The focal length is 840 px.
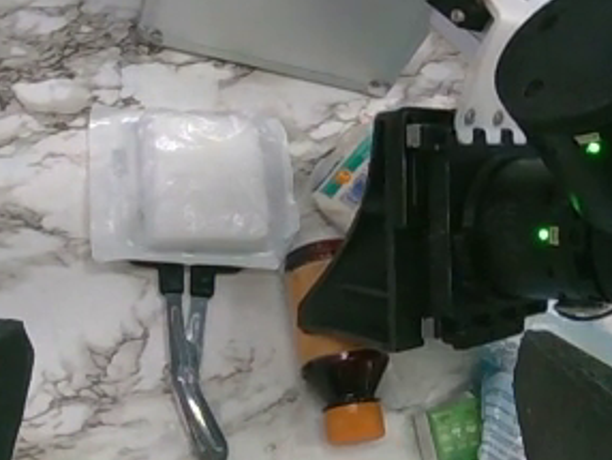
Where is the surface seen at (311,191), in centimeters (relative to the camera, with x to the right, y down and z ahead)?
(0.3, -2.2, 48.1)

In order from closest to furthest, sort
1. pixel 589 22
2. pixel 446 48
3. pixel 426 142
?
pixel 589 22, pixel 426 142, pixel 446 48

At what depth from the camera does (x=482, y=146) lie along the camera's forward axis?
342mm

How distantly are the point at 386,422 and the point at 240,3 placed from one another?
237mm

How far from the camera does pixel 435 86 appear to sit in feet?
1.79

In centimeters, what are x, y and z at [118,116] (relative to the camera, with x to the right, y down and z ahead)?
(-10.3, -6.2, 45.9)

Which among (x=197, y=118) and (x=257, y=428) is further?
(x=197, y=118)

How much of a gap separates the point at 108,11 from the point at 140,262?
159 millimetres

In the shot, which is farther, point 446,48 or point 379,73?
point 446,48

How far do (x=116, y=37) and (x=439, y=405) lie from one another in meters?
0.28

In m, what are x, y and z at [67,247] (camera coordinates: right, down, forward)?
(-0.122, 0.009, 0.426)

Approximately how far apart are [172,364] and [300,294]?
75 mm

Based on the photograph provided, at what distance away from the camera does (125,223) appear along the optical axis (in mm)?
431

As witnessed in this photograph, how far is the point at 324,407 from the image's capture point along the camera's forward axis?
42.2 cm

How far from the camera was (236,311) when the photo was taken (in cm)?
44.0

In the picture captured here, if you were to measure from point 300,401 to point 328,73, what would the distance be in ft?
0.66

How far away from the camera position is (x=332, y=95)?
20.40 inches

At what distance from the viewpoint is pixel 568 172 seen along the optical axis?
0.823 feet

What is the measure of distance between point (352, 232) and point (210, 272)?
0.10 m

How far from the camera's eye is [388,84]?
51.9cm

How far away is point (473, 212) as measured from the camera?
33.7cm

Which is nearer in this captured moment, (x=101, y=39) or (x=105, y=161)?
(x=105, y=161)

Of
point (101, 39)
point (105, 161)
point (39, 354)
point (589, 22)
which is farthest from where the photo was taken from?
point (101, 39)
